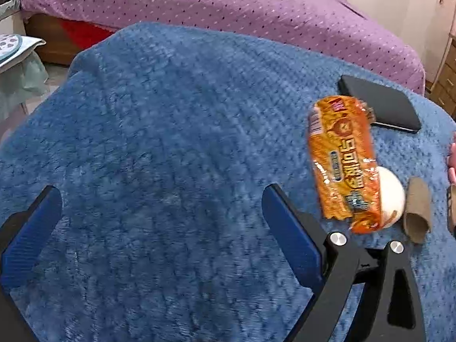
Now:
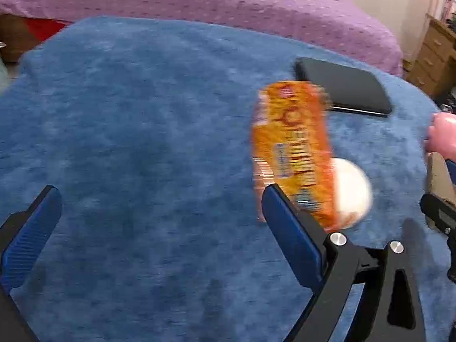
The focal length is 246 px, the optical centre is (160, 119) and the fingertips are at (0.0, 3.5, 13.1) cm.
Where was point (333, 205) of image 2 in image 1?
[378, 205]
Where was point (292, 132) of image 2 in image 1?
[343, 141]
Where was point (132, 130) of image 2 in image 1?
[204, 132]
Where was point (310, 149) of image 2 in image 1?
[358, 157]
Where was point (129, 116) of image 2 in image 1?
[199, 119]
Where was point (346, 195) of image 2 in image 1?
[387, 198]
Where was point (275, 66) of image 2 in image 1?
[321, 81]
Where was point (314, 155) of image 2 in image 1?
[362, 162]
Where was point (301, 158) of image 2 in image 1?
[351, 164]
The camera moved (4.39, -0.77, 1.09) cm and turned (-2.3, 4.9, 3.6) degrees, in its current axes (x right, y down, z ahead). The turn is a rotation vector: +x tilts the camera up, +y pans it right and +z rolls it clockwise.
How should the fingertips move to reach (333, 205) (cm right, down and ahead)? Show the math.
Same point in image 1: (378, 205)
Lens distortion: too large to triangulate
Depth by eye ≈ 13.5 cm
Right of the camera ≈ 12.3 cm
Down from the camera ≈ 6.1 cm
Offset = (right, down, depth) - fingertips = (12.3, 6.1, 13.5) - (0.0, 3.5, 13.1) = (12.3, 2.6, 0.4) cm
Would closing now pinch that exact spot? no
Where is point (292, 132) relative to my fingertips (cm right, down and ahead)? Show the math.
Same point in image 1: (343, 141)
Lens distortion: too large to triangulate
Depth by eye ≈ 18.7 cm
Right of the camera ≈ 11.2 cm
Down from the camera ≈ 1.1 cm
Offset = (right, down, depth) - fingertips = (11.2, 1.1, 18.7) - (0.0, 3.5, 13.1) = (11.2, -2.4, 5.6) cm
Would closing now pinch that exact spot? no
